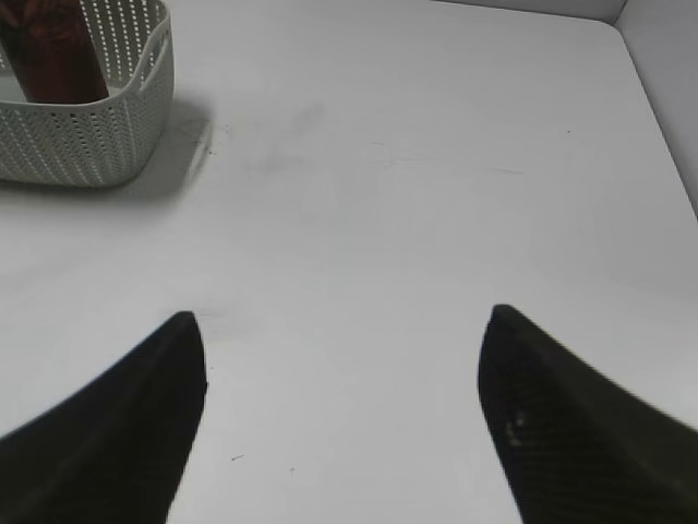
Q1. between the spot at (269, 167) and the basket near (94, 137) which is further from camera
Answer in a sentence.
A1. In terms of distance to the camera, between the spot at (269, 167) and the basket near (94, 137) the larger belongs to the spot at (269, 167).

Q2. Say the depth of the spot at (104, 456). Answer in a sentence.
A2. The estimated depth of the spot at (104, 456) from the camera is 7.1cm.

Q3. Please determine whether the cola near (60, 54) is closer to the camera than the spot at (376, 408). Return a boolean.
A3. False

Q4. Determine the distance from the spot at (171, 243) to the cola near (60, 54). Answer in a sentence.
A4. The segment joining the spot at (171, 243) and the cola near (60, 54) has a length of 15.3cm.

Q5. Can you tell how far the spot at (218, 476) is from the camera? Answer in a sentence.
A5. Looking through the camera, the spot at (218, 476) is about 29.8cm away.

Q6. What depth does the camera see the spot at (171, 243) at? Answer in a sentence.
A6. The distance from the camera to the spot at (171, 243) is 40.2cm.

